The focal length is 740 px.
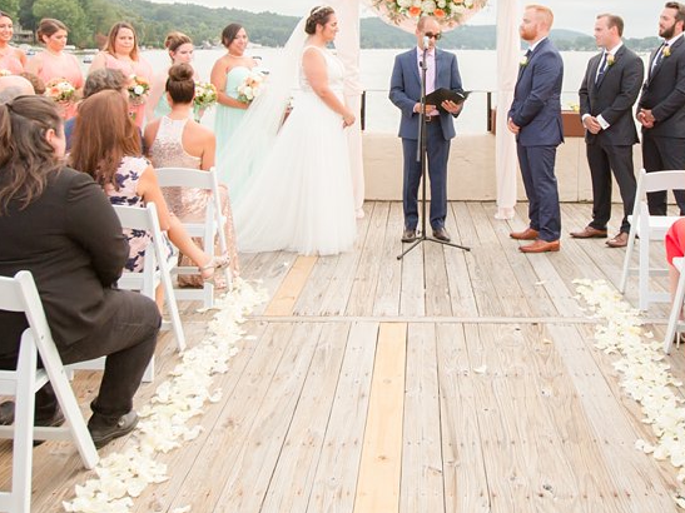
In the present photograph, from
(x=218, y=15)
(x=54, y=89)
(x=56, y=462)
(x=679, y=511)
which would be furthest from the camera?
(x=218, y=15)

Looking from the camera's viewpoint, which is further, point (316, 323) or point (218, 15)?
point (218, 15)

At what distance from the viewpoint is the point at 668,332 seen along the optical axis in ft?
14.1

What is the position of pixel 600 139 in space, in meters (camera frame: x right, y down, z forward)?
(2.48, -1.14, 6.71)

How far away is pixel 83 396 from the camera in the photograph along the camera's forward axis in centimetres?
412

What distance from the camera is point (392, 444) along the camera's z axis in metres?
3.45

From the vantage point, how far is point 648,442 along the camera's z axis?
11.0 feet

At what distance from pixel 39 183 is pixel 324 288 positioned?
9.78ft

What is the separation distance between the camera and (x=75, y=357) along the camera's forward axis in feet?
10.7

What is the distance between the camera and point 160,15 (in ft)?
27.4

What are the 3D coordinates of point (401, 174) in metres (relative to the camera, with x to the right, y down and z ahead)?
(0.75, -1.04, 8.84)

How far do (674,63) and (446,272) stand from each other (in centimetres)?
291

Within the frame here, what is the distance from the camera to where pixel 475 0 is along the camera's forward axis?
257 inches

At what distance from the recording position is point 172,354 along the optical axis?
4.52 m

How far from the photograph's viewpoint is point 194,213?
213 inches

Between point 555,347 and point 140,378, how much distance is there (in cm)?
232

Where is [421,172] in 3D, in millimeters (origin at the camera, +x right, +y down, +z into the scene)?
(773, -832, 6839)

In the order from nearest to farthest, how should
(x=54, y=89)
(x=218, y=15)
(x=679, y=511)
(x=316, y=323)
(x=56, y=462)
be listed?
(x=679, y=511), (x=56, y=462), (x=316, y=323), (x=54, y=89), (x=218, y=15)

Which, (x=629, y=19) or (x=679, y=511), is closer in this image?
(x=679, y=511)

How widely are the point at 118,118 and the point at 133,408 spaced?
1.45 meters

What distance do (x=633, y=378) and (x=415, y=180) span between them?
136 inches

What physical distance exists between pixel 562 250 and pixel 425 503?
4.10 meters

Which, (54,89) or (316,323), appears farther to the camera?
(54,89)
